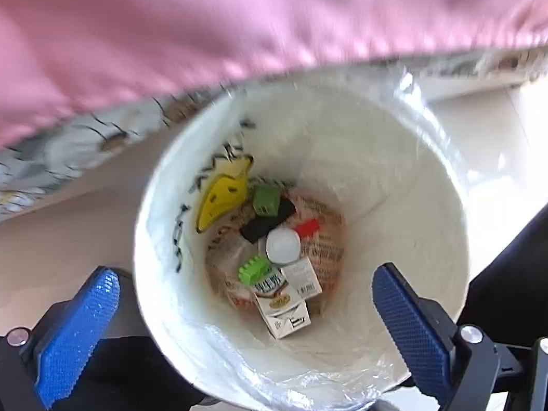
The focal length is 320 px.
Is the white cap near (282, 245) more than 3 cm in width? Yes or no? Yes.
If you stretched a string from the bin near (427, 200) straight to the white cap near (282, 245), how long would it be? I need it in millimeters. Close to 223 mm.
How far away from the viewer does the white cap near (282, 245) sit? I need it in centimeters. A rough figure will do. Maybe 42 cm.
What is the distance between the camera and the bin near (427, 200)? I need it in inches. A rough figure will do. Roughly 9 in.
